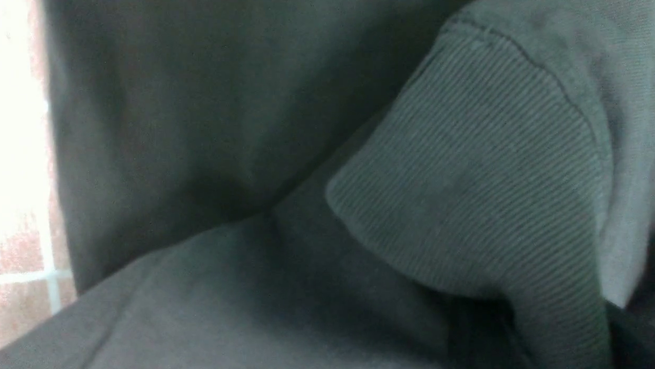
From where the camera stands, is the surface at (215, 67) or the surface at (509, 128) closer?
The surface at (509, 128)

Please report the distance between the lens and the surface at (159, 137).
0.146 meters

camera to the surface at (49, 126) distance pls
0.141 meters

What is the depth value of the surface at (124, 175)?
0.147 meters

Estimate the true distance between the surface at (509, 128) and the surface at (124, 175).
0.111 meters

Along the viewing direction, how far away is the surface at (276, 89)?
0.148 meters

